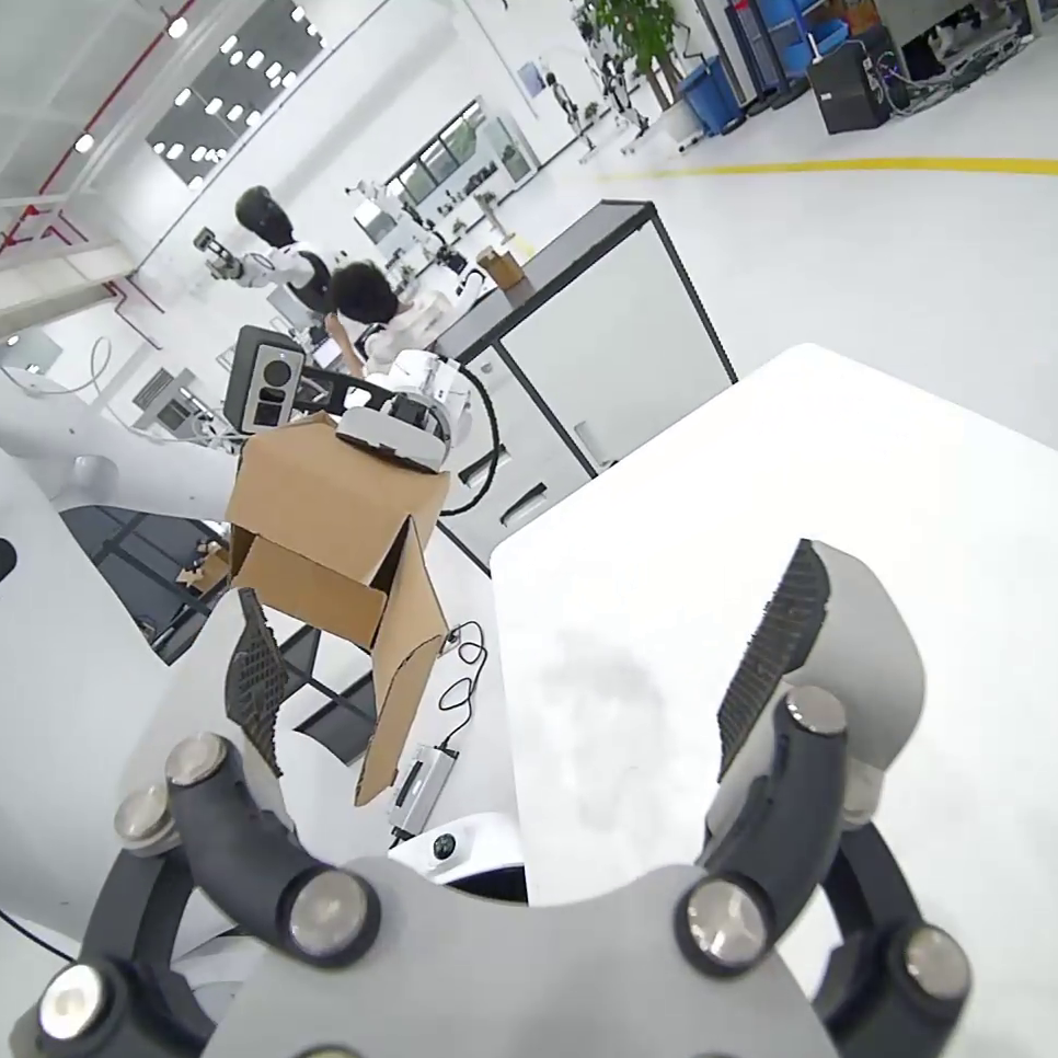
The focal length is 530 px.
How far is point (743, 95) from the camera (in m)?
4.047
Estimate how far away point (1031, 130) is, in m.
1.773
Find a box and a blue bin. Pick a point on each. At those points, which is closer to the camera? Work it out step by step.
Box: at (333, 528), depth: about 24.1 cm
Blue bin: at (703, 90), depth: about 404.5 cm
Comparison: 24.1 < 404.5
Closer: box
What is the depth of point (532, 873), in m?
0.493
